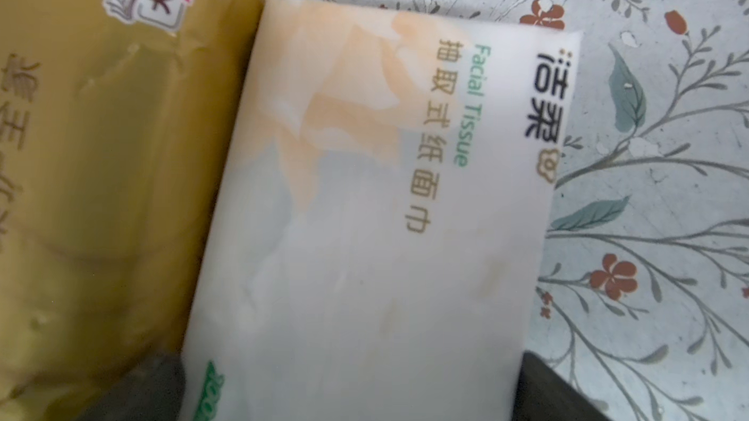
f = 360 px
In the end effector's own frame, reaching the soft white tissue pack at column 362, row 196 takes a move of 0.3 cm to the right, 4.2 cm up and 1.5 cm forward.
